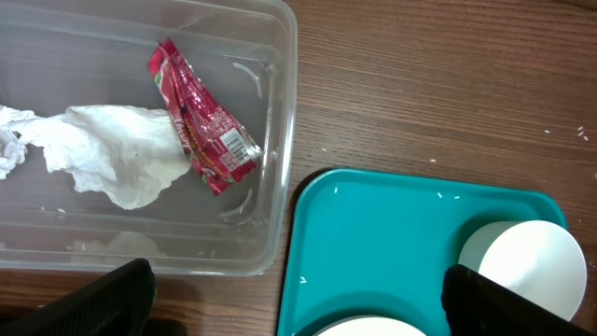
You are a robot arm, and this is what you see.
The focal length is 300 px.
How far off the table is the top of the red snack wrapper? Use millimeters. 32 millimeters
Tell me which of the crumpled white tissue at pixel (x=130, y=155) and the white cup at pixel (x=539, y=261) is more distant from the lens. the white cup
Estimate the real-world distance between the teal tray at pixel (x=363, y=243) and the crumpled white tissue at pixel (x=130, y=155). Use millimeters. 238 millimeters
